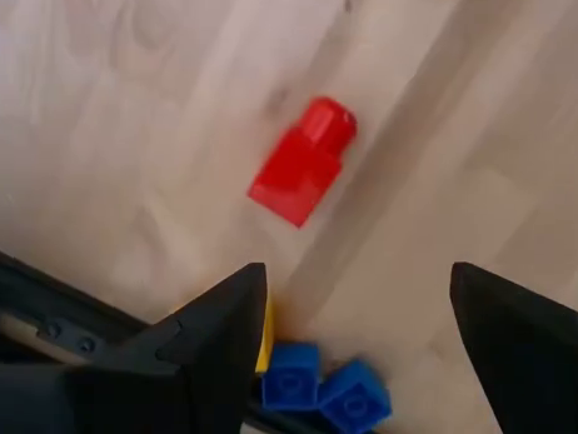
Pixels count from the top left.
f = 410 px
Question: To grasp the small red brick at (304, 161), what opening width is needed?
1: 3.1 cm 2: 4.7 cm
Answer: 1

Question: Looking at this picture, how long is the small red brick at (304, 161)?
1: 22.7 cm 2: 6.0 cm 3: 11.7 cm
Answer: 2

